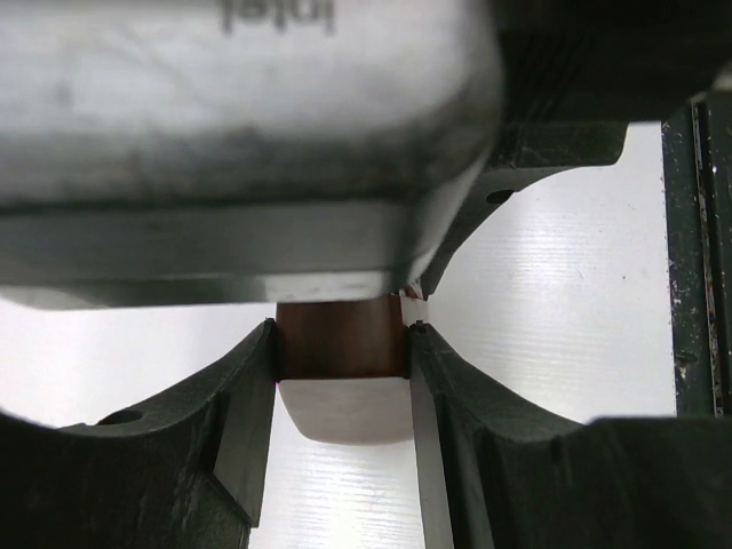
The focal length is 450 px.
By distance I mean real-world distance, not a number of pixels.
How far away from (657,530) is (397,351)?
104 mm

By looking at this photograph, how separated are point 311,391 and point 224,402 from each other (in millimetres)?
60

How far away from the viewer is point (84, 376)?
339mm

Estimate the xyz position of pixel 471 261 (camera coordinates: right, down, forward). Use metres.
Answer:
(0.077, -0.014, 0.334)

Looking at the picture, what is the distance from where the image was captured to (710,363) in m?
0.309

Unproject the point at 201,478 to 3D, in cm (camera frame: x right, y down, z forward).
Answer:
(-2.8, 3.3, 7.4)

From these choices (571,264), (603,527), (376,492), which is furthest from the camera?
(571,264)

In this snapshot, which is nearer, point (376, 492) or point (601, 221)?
point (376, 492)

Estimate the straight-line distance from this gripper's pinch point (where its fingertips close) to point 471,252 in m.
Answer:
0.208

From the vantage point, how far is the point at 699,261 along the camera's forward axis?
0.324 m

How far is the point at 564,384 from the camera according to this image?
310 mm

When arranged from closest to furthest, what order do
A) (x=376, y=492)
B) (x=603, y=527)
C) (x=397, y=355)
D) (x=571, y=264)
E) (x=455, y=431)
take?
(x=603, y=527) < (x=455, y=431) < (x=397, y=355) < (x=376, y=492) < (x=571, y=264)

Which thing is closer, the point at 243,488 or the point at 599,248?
the point at 243,488

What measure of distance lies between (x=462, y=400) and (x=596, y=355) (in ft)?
0.888

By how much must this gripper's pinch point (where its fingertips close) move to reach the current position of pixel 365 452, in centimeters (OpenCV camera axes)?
(0.4, 10.1, 16.2)

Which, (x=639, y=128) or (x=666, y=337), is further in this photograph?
(x=639, y=128)

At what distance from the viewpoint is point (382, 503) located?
30.3cm

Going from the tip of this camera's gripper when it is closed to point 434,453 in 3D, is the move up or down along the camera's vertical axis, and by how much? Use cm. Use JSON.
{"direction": "down", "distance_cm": 2.0}

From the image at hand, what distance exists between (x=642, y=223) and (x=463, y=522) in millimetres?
327

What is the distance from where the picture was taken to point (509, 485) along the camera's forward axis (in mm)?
52

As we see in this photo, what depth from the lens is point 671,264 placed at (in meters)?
0.325

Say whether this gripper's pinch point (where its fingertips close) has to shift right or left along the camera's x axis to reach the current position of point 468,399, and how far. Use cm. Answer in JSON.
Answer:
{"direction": "right", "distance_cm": 2.5}

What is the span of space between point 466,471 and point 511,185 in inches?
3.16

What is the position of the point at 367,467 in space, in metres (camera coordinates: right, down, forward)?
(-0.001, 0.129, 0.309)

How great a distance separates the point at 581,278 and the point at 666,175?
4.25 inches

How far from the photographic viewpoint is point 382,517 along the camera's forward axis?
0.989 ft

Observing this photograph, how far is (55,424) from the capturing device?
33.3cm
